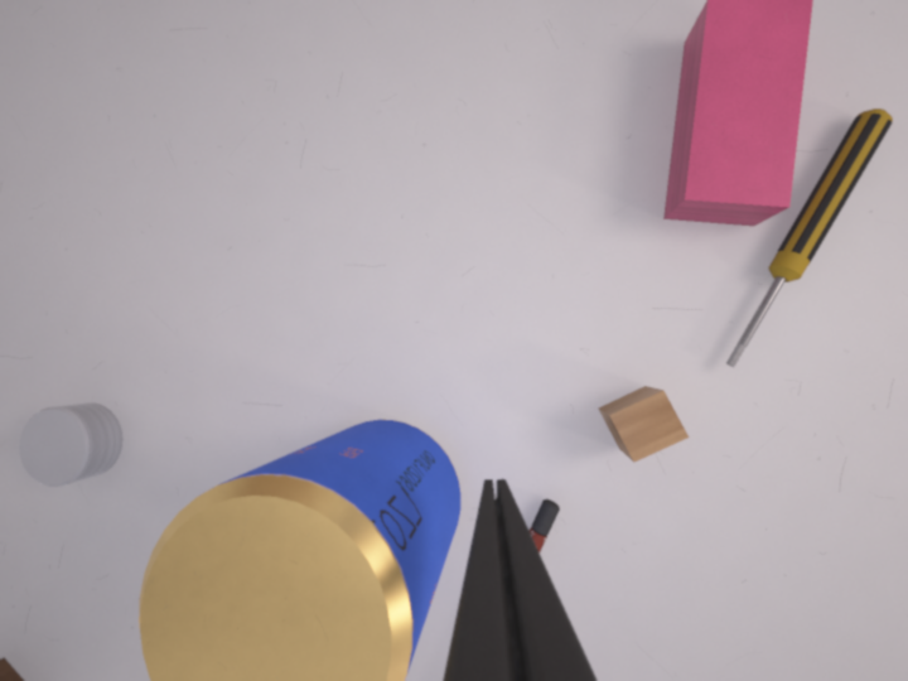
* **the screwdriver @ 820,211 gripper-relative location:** 14.0 centimeters to the right, 6.4 centimeters up, 9.5 centimeters forward.
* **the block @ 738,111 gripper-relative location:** 10.2 centimeters to the right, 10.1 centimeters up, 10.3 centimeters forward.
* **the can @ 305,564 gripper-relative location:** 4.7 centimeters to the left, 0.7 centimeters down, 1.7 centimeters back.
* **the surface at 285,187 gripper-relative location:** 9.8 centimeters to the left, 7.0 centimeters up, 14.7 centimeters forward.
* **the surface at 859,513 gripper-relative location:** 16.2 centimeters to the right, 5.6 centimeters down, 5.2 centimeters forward.
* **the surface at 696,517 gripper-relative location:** 9.7 centimeters to the right, 6.4 centimeters down, 5.8 centimeters forward.
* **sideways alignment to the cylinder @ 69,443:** 19.8 centimeters to the left.
